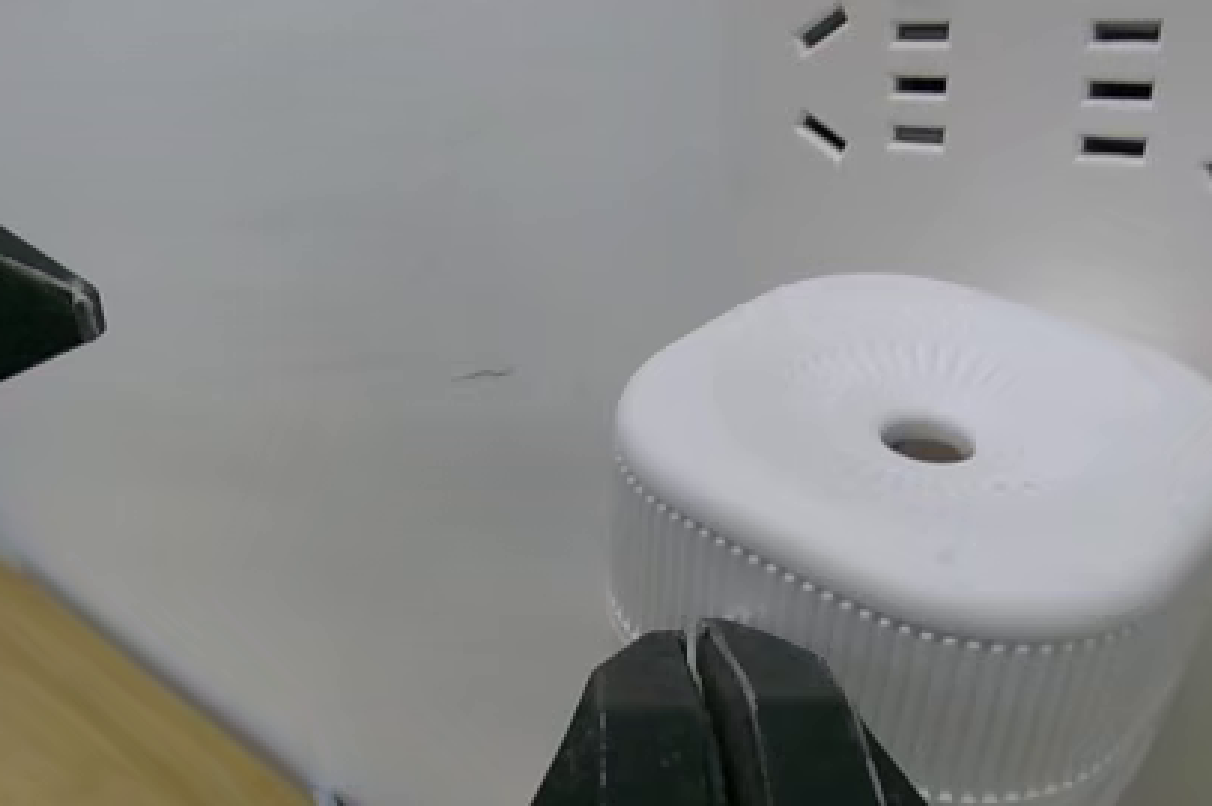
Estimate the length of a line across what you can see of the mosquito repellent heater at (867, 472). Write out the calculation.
Actual size ≈ 6.3 cm
Opposite edges: (676, 342), (1178, 683)
Size in pixels = √((1178 − 676)² + (683 − 342)²) = 607 px
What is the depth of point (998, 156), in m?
0.15
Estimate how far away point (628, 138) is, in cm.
22.2
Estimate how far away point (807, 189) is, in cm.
16.4
